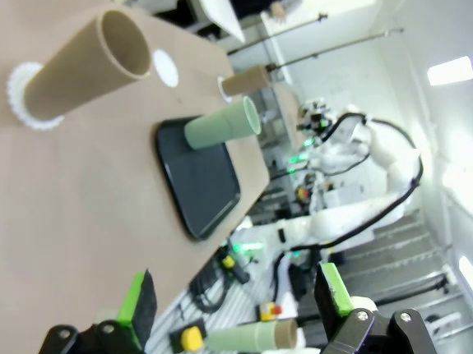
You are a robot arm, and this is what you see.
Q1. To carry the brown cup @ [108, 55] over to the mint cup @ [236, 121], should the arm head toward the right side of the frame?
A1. Yes.

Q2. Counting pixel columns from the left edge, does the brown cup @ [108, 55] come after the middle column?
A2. No.

